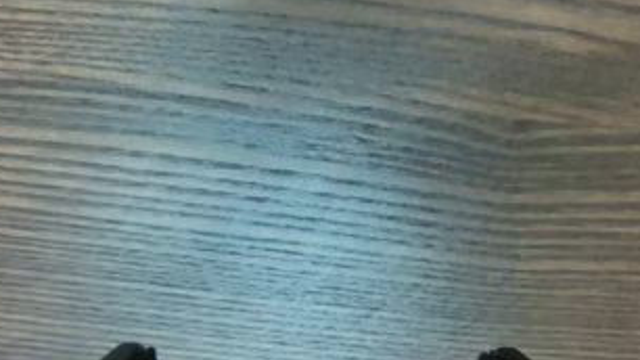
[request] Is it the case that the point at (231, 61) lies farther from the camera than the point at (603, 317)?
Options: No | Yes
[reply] No
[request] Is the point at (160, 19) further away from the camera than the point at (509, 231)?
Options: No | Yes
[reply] No
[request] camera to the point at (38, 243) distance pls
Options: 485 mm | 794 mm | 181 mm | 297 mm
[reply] 181 mm
